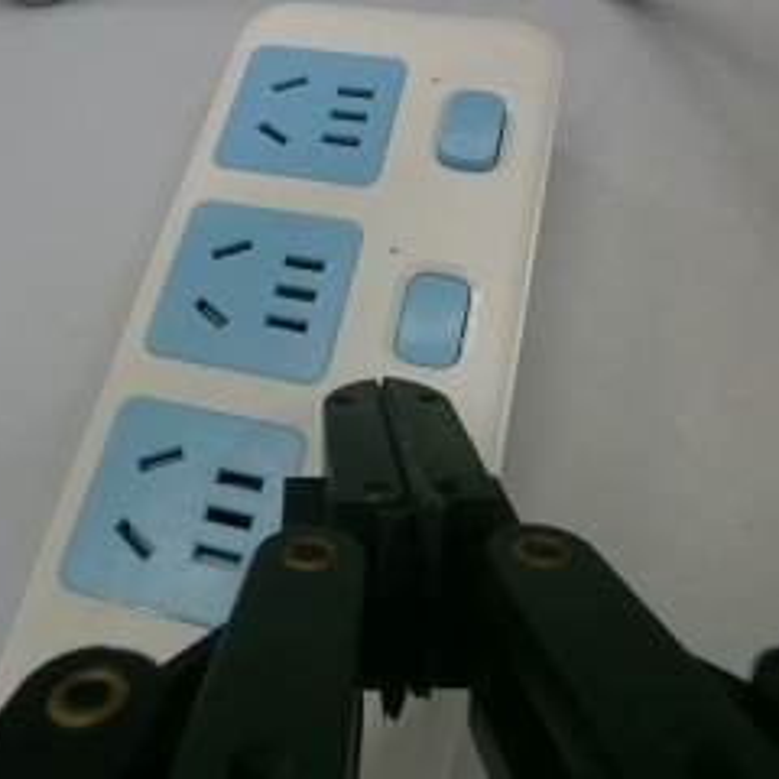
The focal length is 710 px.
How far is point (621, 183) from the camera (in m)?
0.17
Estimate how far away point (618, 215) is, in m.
0.16
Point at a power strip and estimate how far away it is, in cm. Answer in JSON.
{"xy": [345, 254], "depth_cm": 13.2}
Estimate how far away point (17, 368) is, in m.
0.16
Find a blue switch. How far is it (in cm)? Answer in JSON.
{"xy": [433, 326], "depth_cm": 12.6}
